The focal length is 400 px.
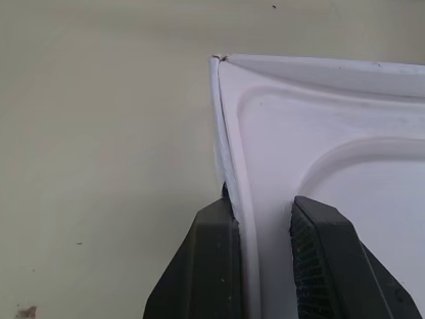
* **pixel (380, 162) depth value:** 112 millimetres.
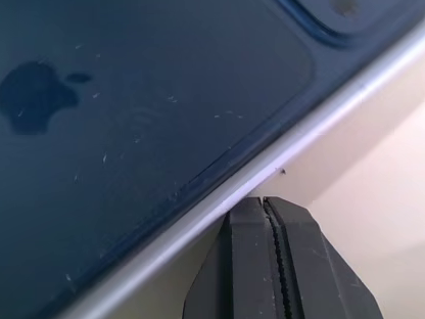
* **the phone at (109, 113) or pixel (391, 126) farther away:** Pixel (391, 126).
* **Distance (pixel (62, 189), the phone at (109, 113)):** 19 millimetres.
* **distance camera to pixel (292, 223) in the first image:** 83 millimetres.
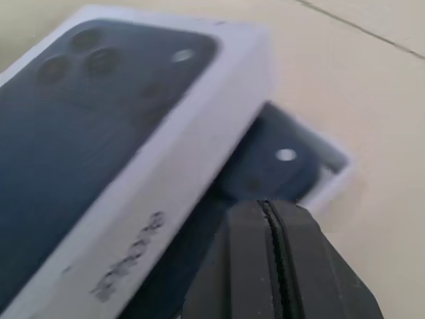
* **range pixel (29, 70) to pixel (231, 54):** 78 millimetres.
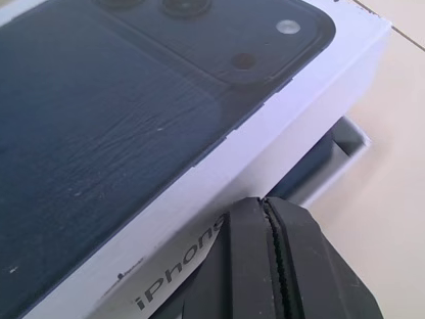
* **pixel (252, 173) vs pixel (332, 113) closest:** Pixel (252, 173).
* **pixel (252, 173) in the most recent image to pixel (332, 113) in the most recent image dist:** 36 millimetres.
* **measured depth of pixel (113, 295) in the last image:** 77 millimetres.
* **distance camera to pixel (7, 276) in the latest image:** 76 millimetres.
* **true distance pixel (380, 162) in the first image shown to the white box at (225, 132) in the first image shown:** 46 millimetres.
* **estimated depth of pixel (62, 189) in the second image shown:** 80 millimetres.
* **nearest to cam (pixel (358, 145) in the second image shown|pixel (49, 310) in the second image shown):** Pixel (49, 310) in the second image shown.
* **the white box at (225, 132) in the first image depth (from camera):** 104 millimetres.
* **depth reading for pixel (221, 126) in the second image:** 86 millimetres.
